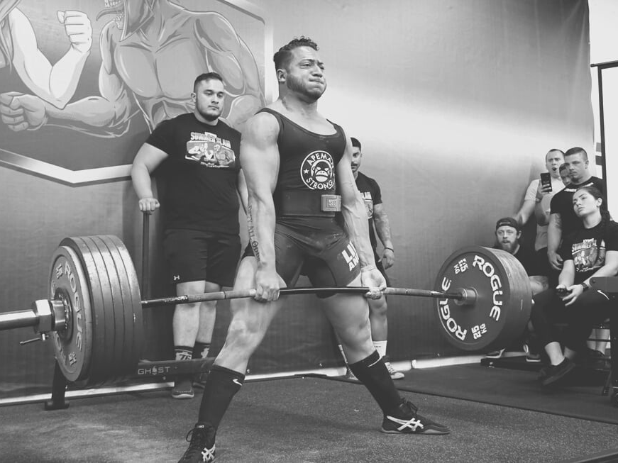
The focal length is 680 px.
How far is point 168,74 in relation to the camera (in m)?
3.79

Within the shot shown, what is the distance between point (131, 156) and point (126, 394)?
4.07 feet

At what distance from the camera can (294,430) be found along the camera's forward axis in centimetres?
266

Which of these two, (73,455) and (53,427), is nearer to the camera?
(73,455)

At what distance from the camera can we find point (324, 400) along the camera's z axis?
3302mm

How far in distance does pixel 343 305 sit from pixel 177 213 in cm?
143

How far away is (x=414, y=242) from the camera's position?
16.0 feet

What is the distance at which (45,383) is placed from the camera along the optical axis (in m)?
3.34

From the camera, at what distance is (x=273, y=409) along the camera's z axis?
3.10m

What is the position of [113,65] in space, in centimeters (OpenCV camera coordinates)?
(-103, -87, 361)

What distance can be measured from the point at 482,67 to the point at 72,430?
414cm

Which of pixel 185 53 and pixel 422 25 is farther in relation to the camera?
pixel 422 25

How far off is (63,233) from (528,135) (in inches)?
153

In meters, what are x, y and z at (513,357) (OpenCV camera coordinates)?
(1.52, 0.94, 5.08)

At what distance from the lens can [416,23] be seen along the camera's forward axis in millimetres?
5000

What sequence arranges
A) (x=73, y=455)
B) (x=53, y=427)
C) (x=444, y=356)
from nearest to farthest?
(x=73, y=455), (x=53, y=427), (x=444, y=356)

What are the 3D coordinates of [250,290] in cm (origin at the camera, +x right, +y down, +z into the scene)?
(-19, 19, 218)

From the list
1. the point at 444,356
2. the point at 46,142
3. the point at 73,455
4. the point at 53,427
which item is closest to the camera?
the point at 73,455

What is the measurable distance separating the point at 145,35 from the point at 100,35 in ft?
0.82

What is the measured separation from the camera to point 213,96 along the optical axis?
11.7 feet

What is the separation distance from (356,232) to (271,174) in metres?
0.40

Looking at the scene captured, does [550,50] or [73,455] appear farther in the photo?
[550,50]

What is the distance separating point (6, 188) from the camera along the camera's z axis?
130 inches
